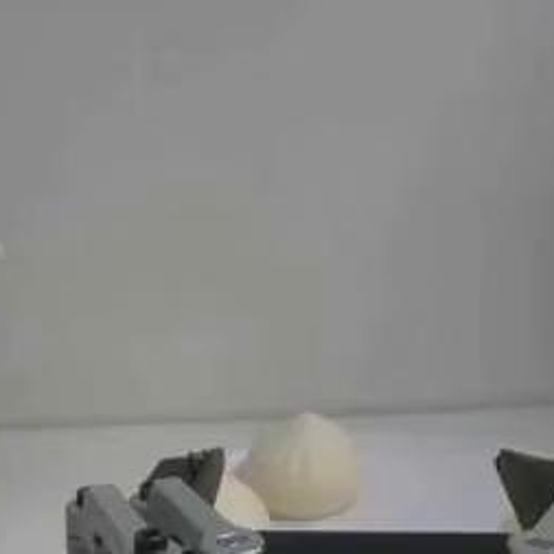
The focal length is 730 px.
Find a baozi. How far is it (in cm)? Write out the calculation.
Location: (301, 465)
Opposite edges: (272, 430), (340, 511)
Size in pixels = √((340 − 272)² + (511 − 430)²) = 106 px
True size ≈ 6.6 cm
Depth = focal length × true size ÷ size in pixels = 730 × 6.6 ÷ 106 = 45.5 cm
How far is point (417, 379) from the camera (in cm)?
67.3
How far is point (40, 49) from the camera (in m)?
0.62
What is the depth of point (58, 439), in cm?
64.5
